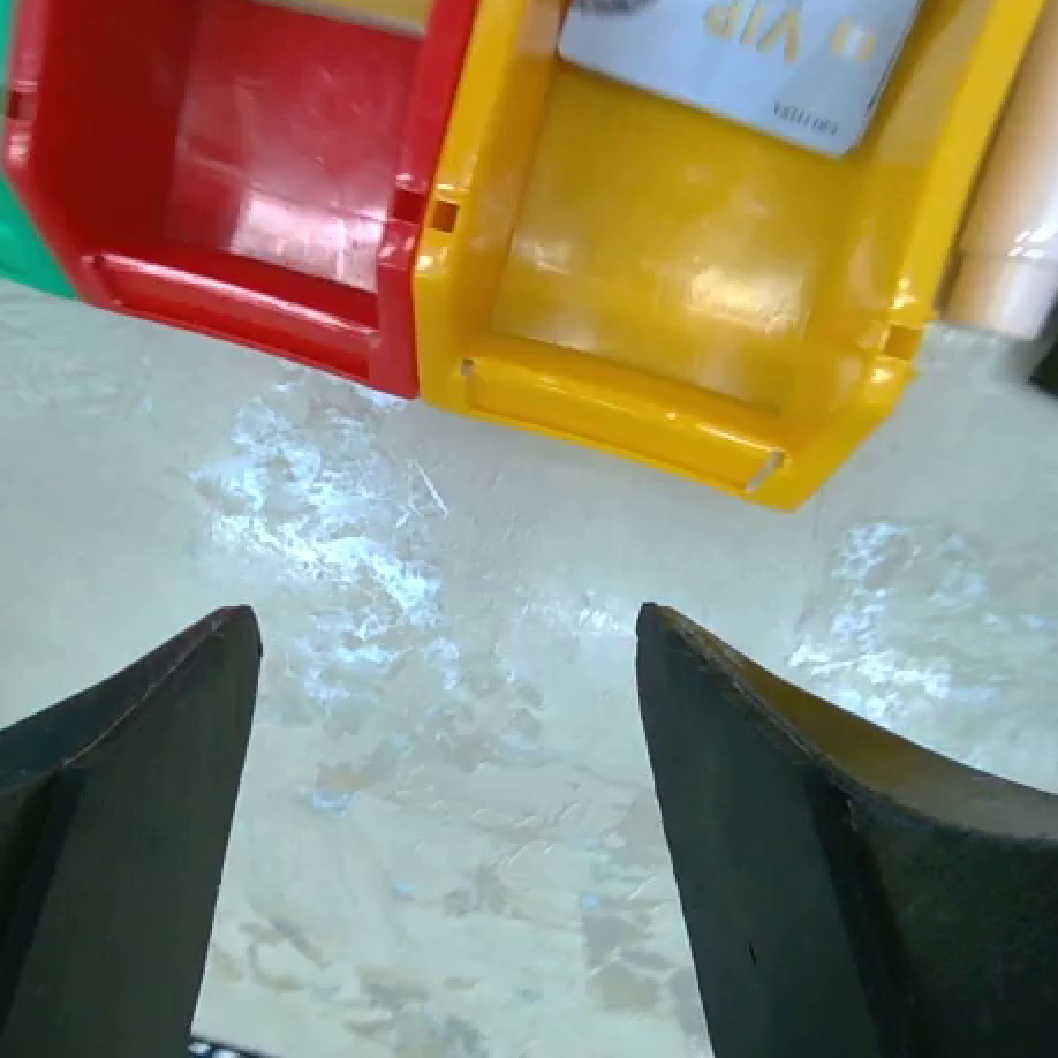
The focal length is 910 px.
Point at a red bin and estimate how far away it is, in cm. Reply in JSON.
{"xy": [220, 153], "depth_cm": 30.9}
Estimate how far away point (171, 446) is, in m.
0.346
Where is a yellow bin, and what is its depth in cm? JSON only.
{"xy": [667, 286], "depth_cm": 29.4}
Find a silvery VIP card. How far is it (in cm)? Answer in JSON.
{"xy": [780, 42], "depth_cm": 24.5}
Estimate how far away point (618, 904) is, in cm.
35.3
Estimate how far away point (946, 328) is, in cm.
28.0
